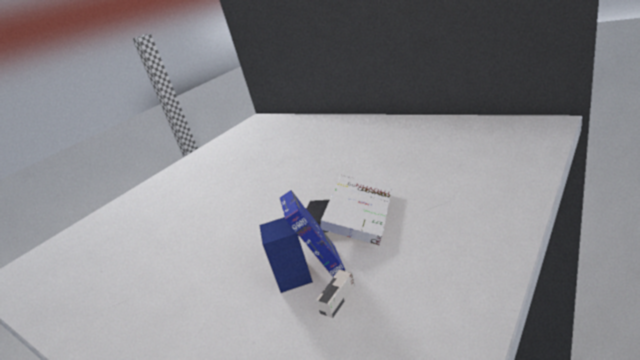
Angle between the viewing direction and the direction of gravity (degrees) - 63 deg
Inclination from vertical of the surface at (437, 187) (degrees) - 90 deg
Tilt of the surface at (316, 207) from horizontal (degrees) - 0 deg
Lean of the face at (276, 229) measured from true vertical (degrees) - 90 deg
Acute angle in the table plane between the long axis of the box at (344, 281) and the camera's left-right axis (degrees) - 57 deg
